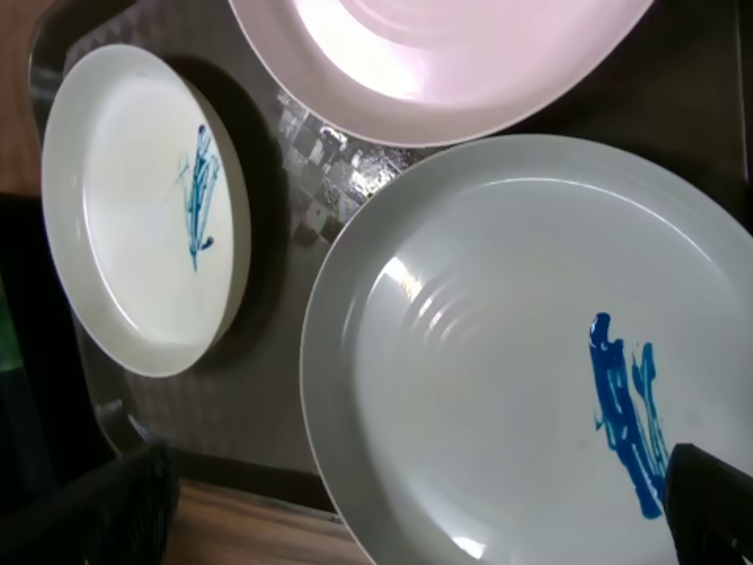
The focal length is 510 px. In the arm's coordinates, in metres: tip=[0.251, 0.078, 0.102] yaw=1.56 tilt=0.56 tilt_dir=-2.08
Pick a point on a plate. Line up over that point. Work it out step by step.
Plate: pixel (556, 327)
Where the gripper would land: (561, 334)
Gap right in the image: about -0.002 m
Gap up in the image: about 0.003 m
Image right, in the arm's axes = (cos(yaw), sin(yaw)) = (cos(1.56), sin(1.56)) = (0.011, 1.000)
Image up, in the arm's axes = (-sin(yaw), cos(yaw)) = (-1.000, 0.011)
Move = gap right * image right + gap up * image up = -0.002 * (0.011, 1.000) + 0.003 * (-1.000, 0.011) = (-0.003, -0.002) m
New position = tip + move = (0.251, 0.078) + (-0.003, -0.002) = (0.248, 0.076) m
Length of the move = sqrt((-0.003)^2 + (-0.002)^2) = 0.004 m
Lined up already (within 0.02 m)? 0.004 < 0.02, so yes
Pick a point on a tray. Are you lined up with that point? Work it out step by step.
Tray: pixel (692, 99)
Where the gripper would land: (561, 334)
Gap right in the image: about 0.036 m
Gap up in the image: about 0.080 m
Image right, in the arm's axes = (cos(yaw), sin(yaw)) = (cos(1.56), sin(1.56)) = (0.011, 1.000)
Image up, in the arm's axes = (-sin(yaw), cos(yaw)) = (-1.000, 0.011)
Move = gap right * image right + gap up * image up = 0.036 * (0.011, 1.000) + 0.080 * (-1.000, 0.011) = (-0.080, 0.037) m
New position = tip + move = (0.251, 0.078) + (-0.080, 0.037) = (0.171, 0.115) m
Length of the move = sqrt((-0.080)^2 + 0.037^2) = 0.088 m
Lined up (within 0.02 m)? 0.088 >= 0.02, so no
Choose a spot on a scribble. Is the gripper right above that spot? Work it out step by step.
Scribble: pixel (642, 454)
Where the gripper would land: (561, 334)
Gap right in the image: about 0.030 m
Gap up in the image: about -0.038 m
Image right, in the arm's axes = (cos(yaw), sin(yaw)) = (cos(1.56), sin(1.56)) = (0.011, 1.000)
Image up, in the arm's axes = (-sin(yaw), cos(yaw)) = (-1.000, 0.011)
Move = gap right * image right + gap up * image up = 0.030 * (0.011, 1.000) + (-0.038) * (-1.000, 0.011) = (0.038, 0.030) m
New position = tip + move = (0.251, 0.078) + (0.038, 0.030) = (0.289, 0.108) m
Length of the move = sqrt(0.038^2 + 0.030^2) = 0.048 m
Lined up (within 0.02 m)? 0.048 >= 0.02, so no
